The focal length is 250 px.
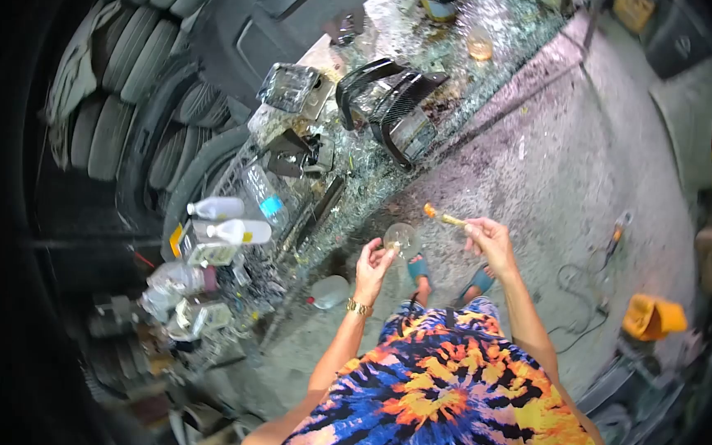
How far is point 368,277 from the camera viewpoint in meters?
0.494

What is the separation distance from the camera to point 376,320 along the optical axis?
1538 millimetres

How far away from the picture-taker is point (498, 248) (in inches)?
15.39

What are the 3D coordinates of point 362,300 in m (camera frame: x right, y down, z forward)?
(0.012, 0.153, 0.480)

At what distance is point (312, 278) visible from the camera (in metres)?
1.614

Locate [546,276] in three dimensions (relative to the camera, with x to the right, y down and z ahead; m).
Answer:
(0.984, 0.294, 1.024)

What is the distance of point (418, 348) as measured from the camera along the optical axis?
1.308 feet

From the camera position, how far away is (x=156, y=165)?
131.6 cm

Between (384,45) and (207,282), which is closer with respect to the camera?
(384,45)

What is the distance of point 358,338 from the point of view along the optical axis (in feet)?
1.516

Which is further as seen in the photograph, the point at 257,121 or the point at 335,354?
the point at 257,121

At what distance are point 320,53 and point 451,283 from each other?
49.51 inches

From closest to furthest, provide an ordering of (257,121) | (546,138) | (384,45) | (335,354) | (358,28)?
(335,354) < (358,28) < (384,45) < (257,121) < (546,138)

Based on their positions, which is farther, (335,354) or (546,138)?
(546,138)

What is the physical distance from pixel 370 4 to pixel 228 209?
0.962 m

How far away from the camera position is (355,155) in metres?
0.753

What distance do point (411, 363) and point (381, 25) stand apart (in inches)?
38.79

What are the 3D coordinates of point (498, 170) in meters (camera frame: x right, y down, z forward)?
(0.750, -0.271, 1.171)

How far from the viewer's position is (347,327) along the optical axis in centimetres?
46.3

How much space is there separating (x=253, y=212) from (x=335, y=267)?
2.338 feet

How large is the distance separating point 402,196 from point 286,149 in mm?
825

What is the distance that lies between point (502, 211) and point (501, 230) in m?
0.922

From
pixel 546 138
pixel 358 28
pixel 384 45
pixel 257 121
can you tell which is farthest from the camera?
pixel 546 138
